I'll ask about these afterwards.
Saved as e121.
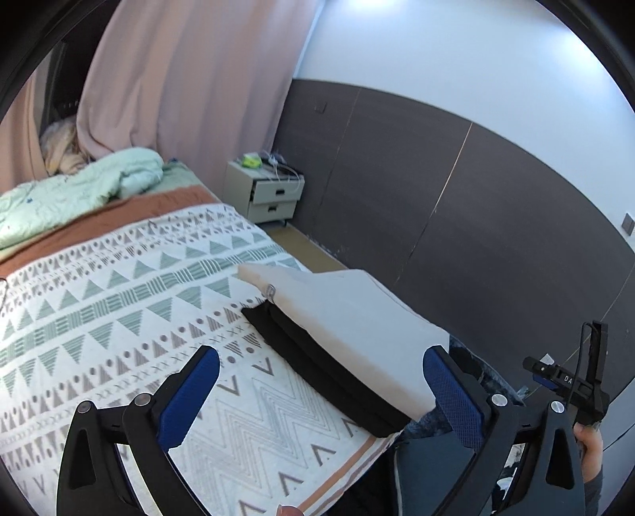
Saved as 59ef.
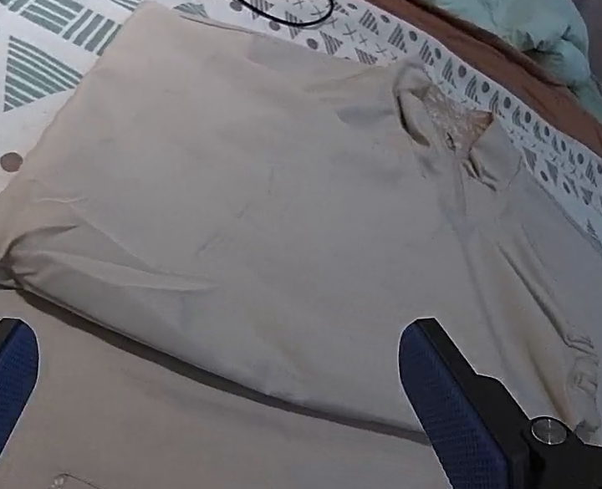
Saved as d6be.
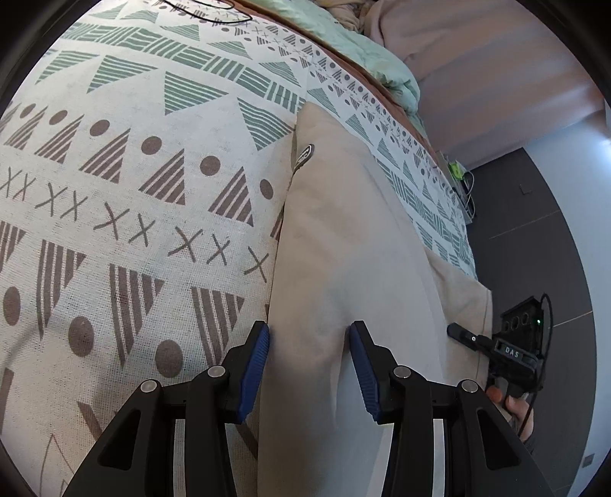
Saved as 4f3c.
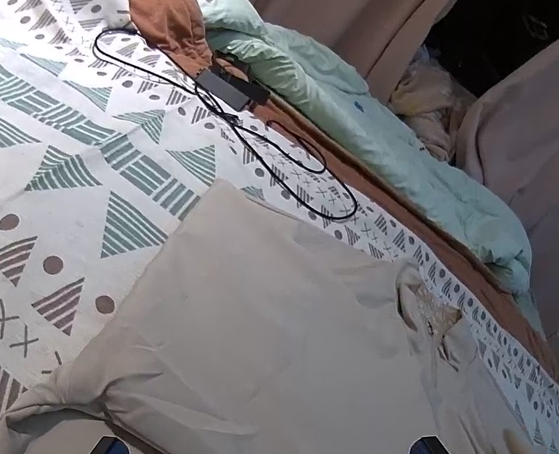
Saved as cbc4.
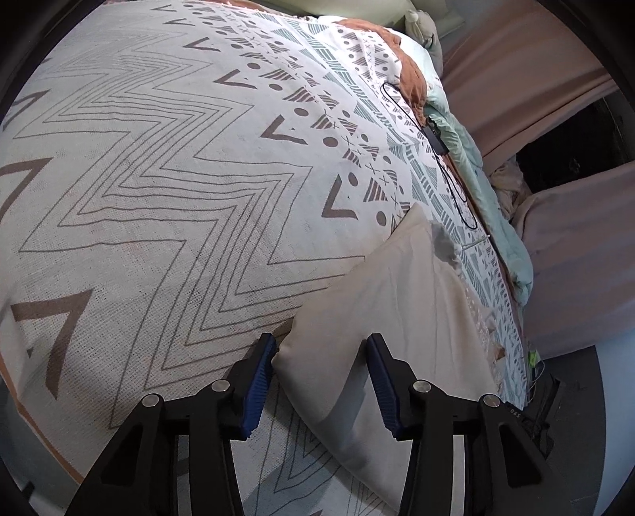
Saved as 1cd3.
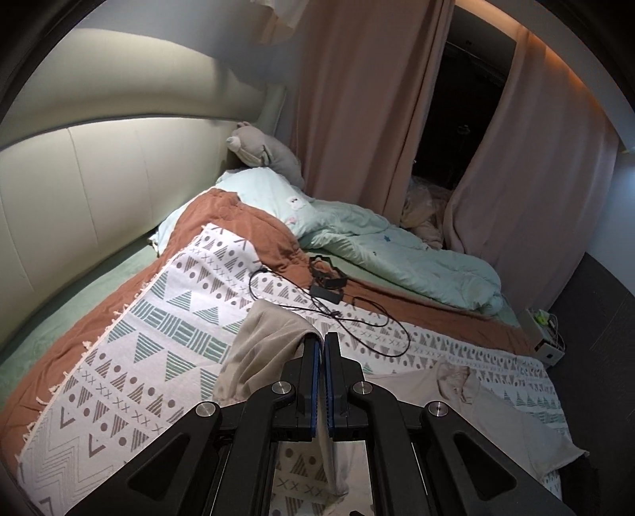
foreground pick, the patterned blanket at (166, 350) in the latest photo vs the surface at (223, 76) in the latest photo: the patterned blanket at (166, 350) in the latest photo
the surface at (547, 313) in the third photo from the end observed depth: 57.7 in
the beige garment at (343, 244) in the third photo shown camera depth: 5.5 in
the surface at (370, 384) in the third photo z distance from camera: 3.1 in
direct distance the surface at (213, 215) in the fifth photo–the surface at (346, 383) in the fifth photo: 4.3 in
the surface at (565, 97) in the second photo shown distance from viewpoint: 38.3 in
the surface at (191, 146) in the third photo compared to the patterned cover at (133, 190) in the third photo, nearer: the patterned cover at (133, 190) in the third photo
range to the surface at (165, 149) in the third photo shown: 4.6 in
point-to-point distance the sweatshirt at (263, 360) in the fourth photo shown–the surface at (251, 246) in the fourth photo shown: 4.8 in
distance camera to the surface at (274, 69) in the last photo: 40.7 in
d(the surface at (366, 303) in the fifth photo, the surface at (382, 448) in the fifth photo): 3.7 in
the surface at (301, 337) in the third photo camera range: 4.5 in
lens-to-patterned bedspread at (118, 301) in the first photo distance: 17.5 in
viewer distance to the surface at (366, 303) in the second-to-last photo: 5.7 in
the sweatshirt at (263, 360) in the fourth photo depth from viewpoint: 10.8 in
